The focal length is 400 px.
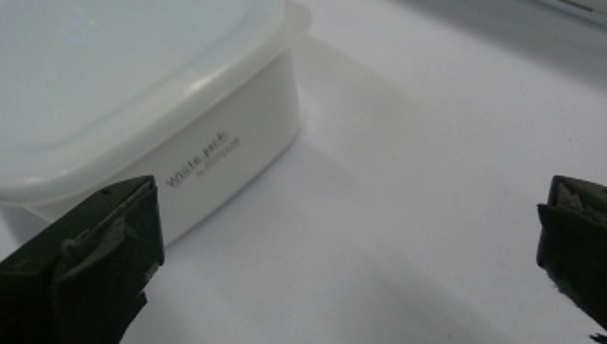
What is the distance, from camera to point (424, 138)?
0.176 meters

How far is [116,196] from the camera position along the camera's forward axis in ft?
0.261

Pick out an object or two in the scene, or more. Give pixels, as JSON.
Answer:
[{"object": "box", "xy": [116, 86]}]

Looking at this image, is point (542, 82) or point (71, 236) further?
point (542, 82)

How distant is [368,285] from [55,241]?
107 mm

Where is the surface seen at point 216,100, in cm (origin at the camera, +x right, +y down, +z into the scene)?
(-2.7, -2.3, 12.5)

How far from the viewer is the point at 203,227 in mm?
165

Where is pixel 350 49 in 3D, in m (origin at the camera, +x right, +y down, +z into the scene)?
(0.026, -0.066, 0.212)

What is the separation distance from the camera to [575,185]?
0.081 m

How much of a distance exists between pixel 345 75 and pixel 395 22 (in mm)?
49

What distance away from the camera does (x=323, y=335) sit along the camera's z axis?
137mm

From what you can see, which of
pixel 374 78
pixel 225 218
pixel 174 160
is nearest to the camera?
pixel 174 160

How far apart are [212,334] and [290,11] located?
0.602 feet

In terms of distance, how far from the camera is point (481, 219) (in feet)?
0.498

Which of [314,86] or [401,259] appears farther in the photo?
[314,86]

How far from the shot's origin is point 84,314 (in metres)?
0.063

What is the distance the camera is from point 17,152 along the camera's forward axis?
113 millimetres

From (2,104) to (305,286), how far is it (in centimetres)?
11.7
